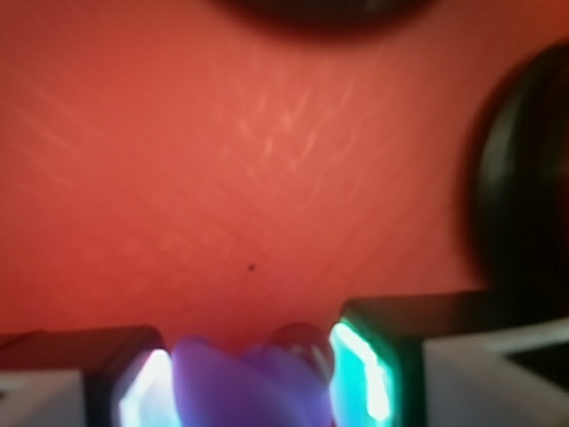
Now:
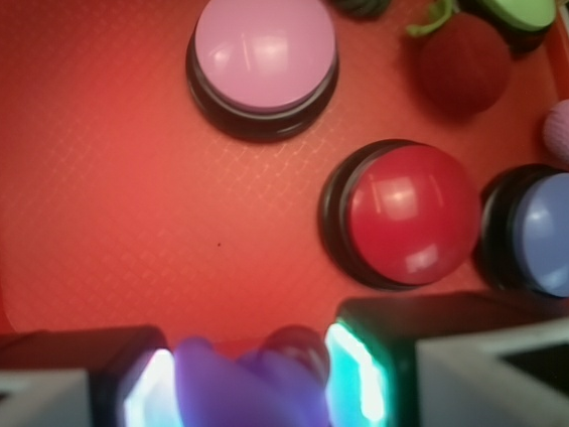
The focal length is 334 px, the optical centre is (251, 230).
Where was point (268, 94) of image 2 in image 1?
out of view
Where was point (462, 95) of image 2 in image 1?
out of view
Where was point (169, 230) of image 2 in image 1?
[149, 242]
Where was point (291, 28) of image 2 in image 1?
out of view
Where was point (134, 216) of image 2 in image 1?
[75, 217]
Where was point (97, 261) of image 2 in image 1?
[13, 313]
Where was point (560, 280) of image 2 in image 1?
out of view
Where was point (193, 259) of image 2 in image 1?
[205, 301]
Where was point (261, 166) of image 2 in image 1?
[339, 91]
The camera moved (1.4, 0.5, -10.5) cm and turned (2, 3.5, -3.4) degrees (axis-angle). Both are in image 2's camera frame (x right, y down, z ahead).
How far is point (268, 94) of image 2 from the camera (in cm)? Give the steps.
Match in image 1: out of view, so can't triangulate
Estimated depth ≈ 16.2 cm
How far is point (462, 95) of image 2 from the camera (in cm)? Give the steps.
Match in image 1: out of view, so can't triangulate
Estimated depth ≈ 16.8 cm
